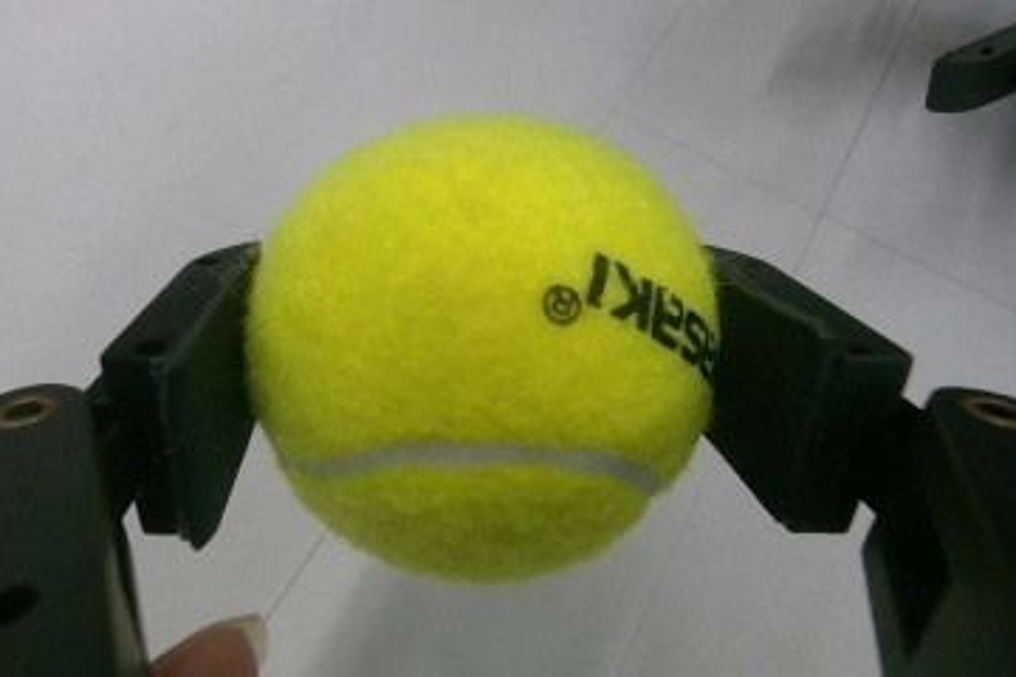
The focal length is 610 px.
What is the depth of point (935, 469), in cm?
6.6
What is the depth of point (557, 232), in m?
0.077
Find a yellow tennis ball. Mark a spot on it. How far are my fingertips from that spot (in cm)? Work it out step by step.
Where the fingertips would meet: at (459, 312), depth ~ 10.8 cm
Yellow tennis ball: at (484, 331), depth ~ 7.6 cm
Ahead = object depth - fingertip depth = 7.6 - 10.8 = -3.2 cm
Right of the fingertips ~ 0.2 cm
Down from the fingertips ~ 0.4 cm
Straight-line distance = sqrt(ahead**2 + right**2 + down**2) = sqrt((-3.2)**2 + 0.2**2 + 0.4**2) = 3.2 cm
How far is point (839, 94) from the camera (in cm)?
27.1
